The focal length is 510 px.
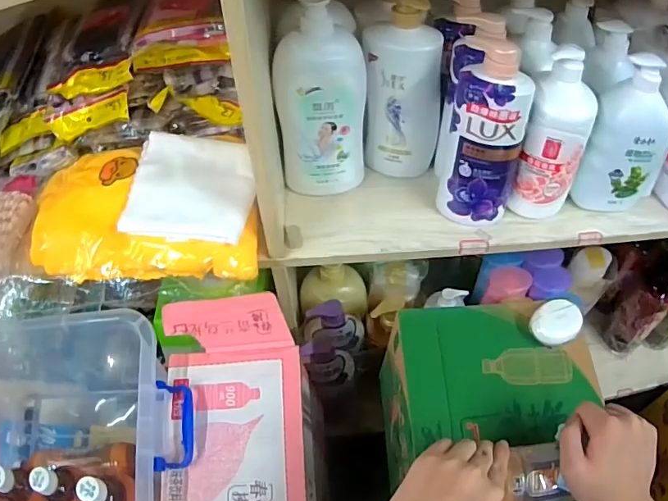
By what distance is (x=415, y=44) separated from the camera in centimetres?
53.7

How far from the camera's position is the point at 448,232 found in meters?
0.632

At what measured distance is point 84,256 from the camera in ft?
1.800

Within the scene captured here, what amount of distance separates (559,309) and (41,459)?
72.1 cm

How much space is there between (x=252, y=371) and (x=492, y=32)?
472mm

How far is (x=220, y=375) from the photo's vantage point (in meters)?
0.567

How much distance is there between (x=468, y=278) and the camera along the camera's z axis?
92.5cm

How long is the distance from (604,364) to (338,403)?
1.802 feet

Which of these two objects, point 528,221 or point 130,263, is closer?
point 130,263

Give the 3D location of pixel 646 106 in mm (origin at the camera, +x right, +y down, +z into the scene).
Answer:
(378, -171, 508)

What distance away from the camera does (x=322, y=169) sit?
62.8 centimetres

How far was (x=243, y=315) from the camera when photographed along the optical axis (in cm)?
56.1

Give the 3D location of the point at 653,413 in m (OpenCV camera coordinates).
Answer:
(0.651, 0.337, 0.846)

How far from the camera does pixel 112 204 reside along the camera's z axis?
0.578 metres

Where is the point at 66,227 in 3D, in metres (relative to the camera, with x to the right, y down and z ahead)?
(-0.330, -0.026, 0.563)

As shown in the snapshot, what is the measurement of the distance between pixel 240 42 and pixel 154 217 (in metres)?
0.264

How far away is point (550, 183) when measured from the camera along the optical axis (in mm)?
573

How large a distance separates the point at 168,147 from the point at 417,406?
425 mm

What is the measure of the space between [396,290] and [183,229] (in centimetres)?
34.7
